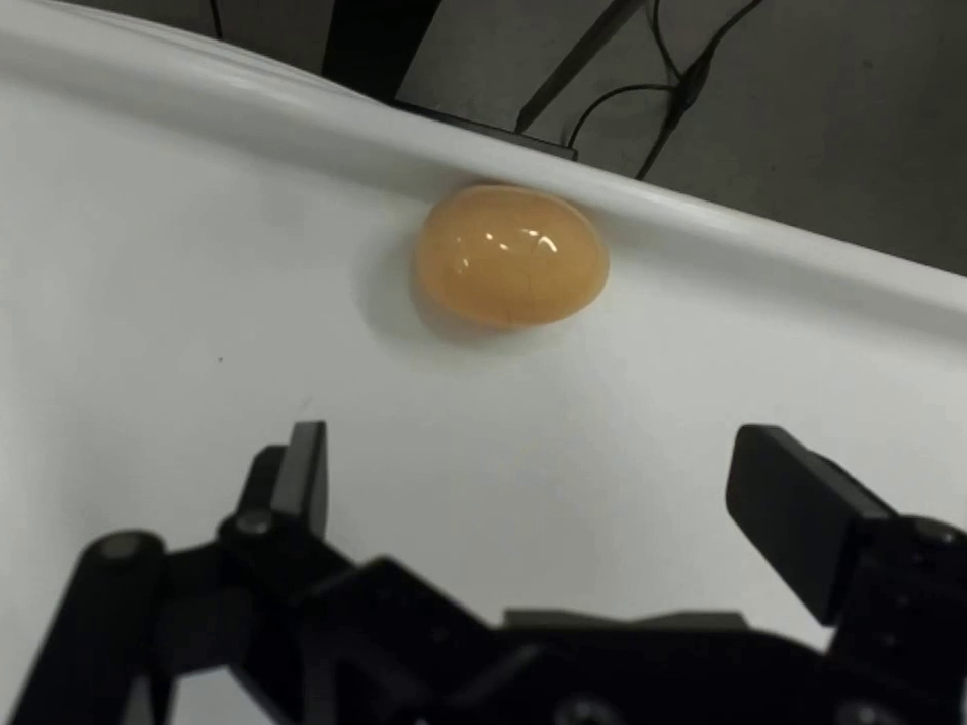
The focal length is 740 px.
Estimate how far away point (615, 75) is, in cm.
110.9
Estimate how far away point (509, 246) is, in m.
0.243
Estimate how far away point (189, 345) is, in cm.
26.7
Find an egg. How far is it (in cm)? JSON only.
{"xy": [514, 259], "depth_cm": 24.3}
